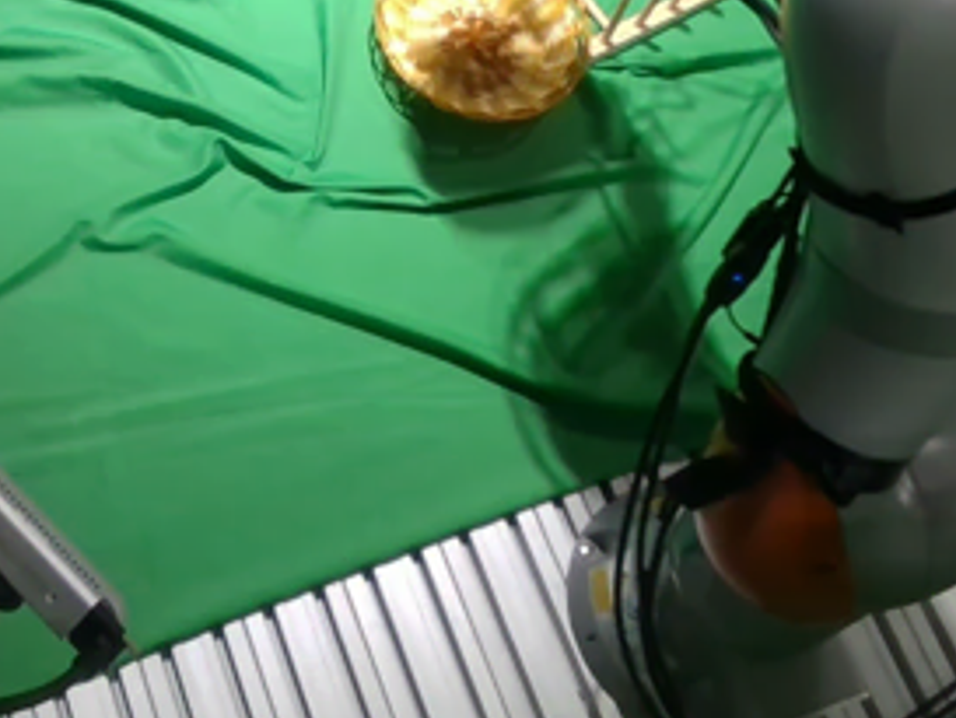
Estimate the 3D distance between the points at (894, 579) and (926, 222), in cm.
25.3
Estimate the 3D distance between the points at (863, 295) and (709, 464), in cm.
16.4
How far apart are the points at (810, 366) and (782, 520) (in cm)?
9.6
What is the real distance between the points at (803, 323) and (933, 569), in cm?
17.4
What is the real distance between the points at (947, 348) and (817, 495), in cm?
12.1
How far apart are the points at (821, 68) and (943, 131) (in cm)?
6.6
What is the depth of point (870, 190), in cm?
83.3
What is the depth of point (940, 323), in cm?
86.9
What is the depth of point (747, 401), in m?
0.970
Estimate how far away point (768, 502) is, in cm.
94.9
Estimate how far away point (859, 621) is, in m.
0.969
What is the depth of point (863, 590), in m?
0.954
